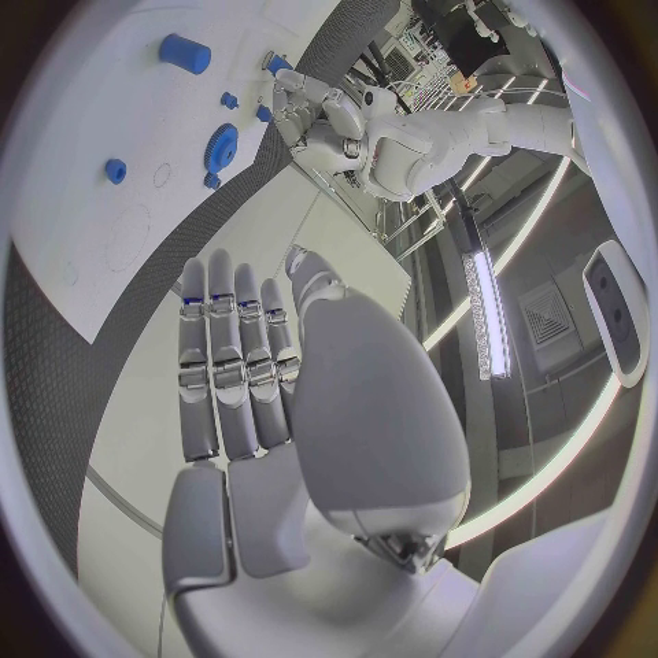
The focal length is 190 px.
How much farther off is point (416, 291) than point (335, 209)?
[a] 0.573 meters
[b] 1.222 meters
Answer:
b
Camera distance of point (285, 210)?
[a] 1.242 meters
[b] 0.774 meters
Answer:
a
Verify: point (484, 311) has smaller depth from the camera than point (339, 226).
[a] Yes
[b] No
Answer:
a
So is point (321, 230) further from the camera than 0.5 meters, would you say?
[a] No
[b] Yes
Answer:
b
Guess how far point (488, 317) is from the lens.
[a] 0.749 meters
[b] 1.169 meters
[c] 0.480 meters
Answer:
c
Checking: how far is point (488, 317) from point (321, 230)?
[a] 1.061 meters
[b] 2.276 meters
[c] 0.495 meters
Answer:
a
